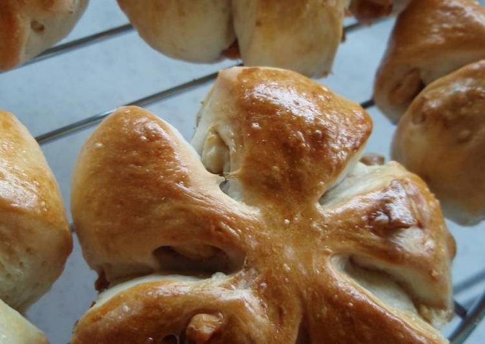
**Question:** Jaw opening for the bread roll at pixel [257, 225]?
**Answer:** 0.090 m.

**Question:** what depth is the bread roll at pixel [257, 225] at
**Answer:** 0.228 m.

